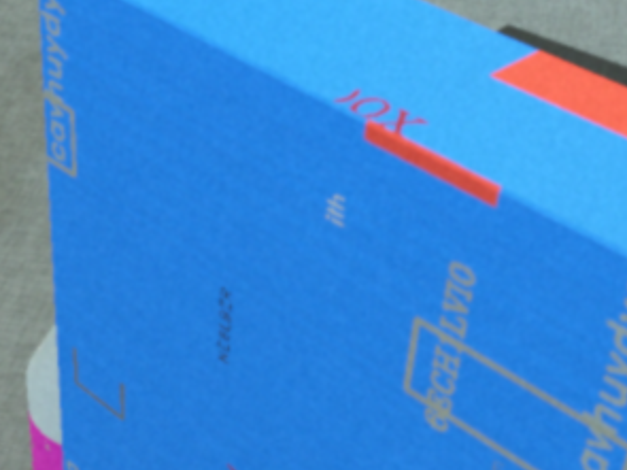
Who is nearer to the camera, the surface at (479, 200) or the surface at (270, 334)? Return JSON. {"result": "surface at (479, 200)"}
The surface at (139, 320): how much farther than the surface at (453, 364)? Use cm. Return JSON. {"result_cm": 8.0}
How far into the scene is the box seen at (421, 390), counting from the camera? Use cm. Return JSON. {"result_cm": 29.8}
